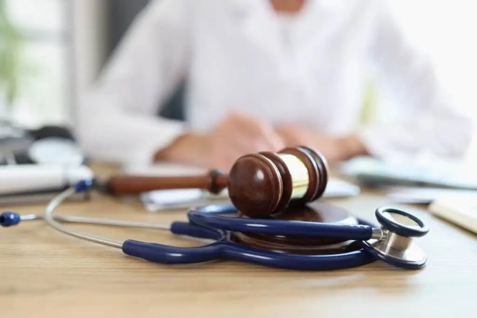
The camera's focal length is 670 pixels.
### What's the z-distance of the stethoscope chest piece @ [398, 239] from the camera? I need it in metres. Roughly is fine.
0.48

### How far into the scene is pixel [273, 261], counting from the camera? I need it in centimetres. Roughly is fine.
46

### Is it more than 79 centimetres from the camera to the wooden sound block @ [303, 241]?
No

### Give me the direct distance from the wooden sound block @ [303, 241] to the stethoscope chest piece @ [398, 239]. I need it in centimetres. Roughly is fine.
7

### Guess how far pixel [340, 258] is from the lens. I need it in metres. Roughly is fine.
0.47

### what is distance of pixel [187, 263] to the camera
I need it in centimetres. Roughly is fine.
47

